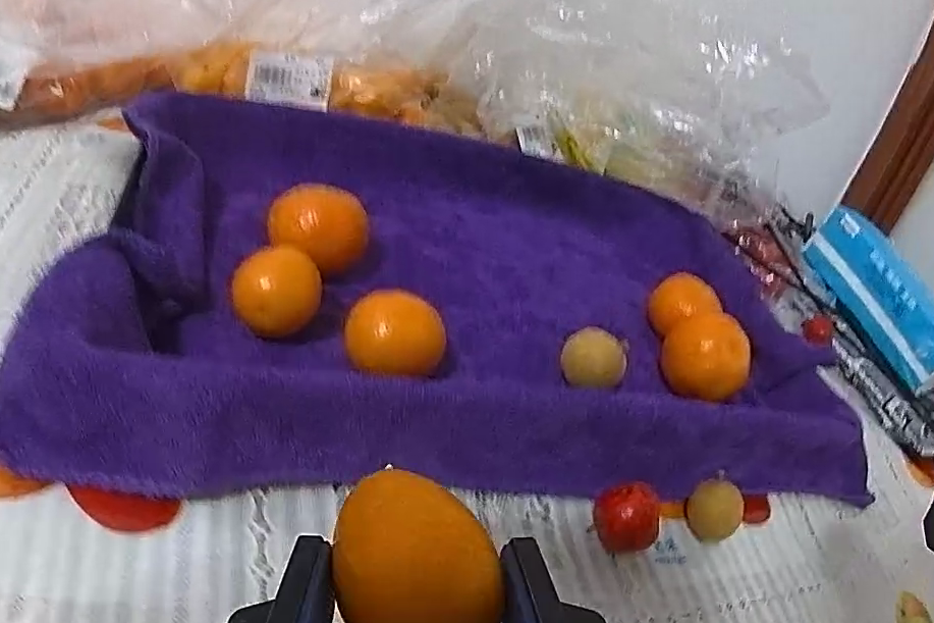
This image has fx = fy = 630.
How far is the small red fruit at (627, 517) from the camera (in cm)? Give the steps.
Actual size ≈ 2.3 cm
Edges: (627, 484), (627, 553)
Size in pixels = 553 - 484 = 69 px
Depth = focal length · actual size / size in pixels = 630 · 2.3 / 69 = 21.0 cm
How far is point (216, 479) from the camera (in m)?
0.173
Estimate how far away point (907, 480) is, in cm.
30.4
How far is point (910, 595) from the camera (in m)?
0.238
